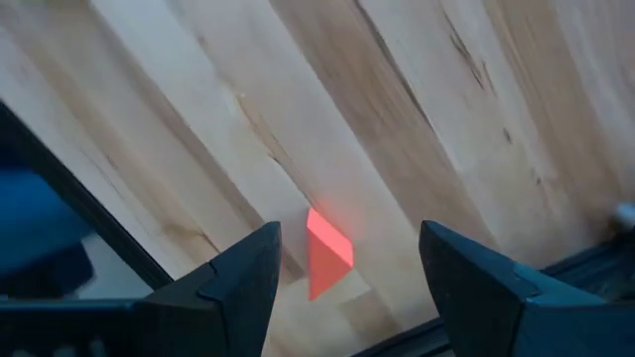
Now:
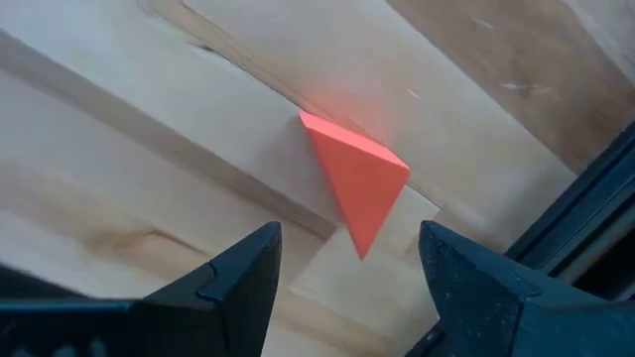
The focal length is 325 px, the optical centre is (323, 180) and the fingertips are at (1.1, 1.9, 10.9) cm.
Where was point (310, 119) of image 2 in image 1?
[312, 215]
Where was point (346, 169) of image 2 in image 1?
[319, 253]
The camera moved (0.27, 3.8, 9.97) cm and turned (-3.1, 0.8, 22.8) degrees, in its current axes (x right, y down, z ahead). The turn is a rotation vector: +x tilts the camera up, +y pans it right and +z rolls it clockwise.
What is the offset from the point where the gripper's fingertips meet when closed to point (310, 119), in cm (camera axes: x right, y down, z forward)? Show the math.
In image 1: (312, 215)
Lens distortion: small
Without the rotation = (312, 215) rotated by (3.1, -0.8, -22.8) degrees = (319, 200)
Shift in y = 200 - 119 = 81 px
Pixels from centre = 200 - 180 = 20 px
Depth = (focal length * move down - pixels from centre * move ahead) / shift = (325 * 3.8 - 20 * 9.97) / 81 = (1235 - 199.4) / 81 = 1035.6 / 81 = 12.8 cm
Right of the camera = (x - centre x) * depth / focal length = (310 - 323) * 12.8 / 325 = -0.5 cm
Down from the camera = (y - centre y) * depth / focal length = (119 - 180) * 12.8 / 325 = -2.4 cm
From the fingertips = (right, down, depth) - fingertips = (-0.5, -2.4, 12.8) - (1.1, 1.9, 10.9) = (-1.6, -4.3, 1.9) cm
Between the fingers? no
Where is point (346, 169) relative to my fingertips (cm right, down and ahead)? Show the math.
In image 1: (319, 253)
Lens distortion: small
Without the rotation = (319, 253) rotated by (3.1, -0.8, -22.8) degrees = (340, 232)
Shift in y = 232 - 169 = 63 px
Pixels from centre = 232 - 180 = 52 px
Depth = (focal length * move down - pixels from centre * move ahead) / shift = (325 * 3.8 - 52 * 9.97) / 63 = (1235 - 518.44) / 63 = 716.56 / 63 = 11.4 cm
Right of the camera = (x - centre x) * depth / focal length = (346 - 323) * 11.4 / 325 = 0.8 cm
Down from the camera = (y - centre y) * depth / focal length = (169 - 180) * 11.4 / 325 = -0.4 cm
From the fingertips = (right, down, depth) - fingertips = (0.8, -0.4, 11.4) - (1.1, 1.9, 10.9) = (-0.3, -2.3, 0.5) cm
Between the fingers? no
